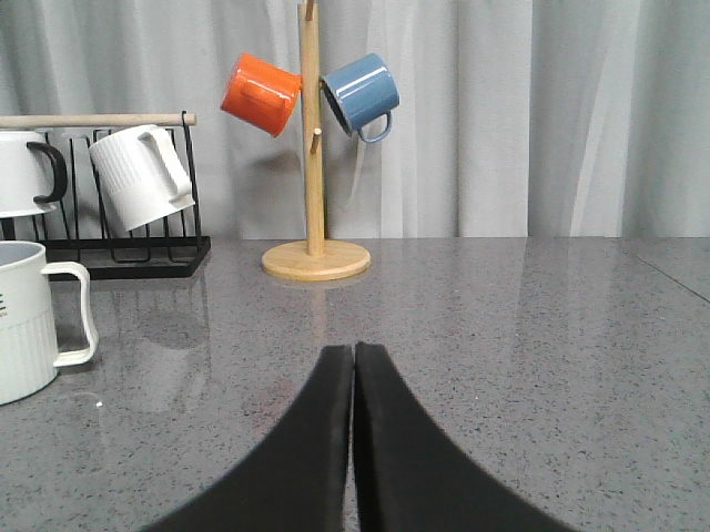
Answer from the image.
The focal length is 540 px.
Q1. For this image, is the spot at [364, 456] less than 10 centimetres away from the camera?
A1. Yes

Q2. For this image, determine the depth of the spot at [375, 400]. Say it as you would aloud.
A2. Nine centimetres

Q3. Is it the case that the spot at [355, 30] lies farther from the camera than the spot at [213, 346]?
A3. Yes

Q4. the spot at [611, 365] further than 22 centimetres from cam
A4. Yes

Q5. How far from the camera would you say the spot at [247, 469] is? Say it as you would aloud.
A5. Seven centimetres

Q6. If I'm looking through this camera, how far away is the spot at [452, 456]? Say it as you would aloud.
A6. Seven centimetres

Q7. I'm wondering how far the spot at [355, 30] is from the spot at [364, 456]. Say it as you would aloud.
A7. Seventy centimetres

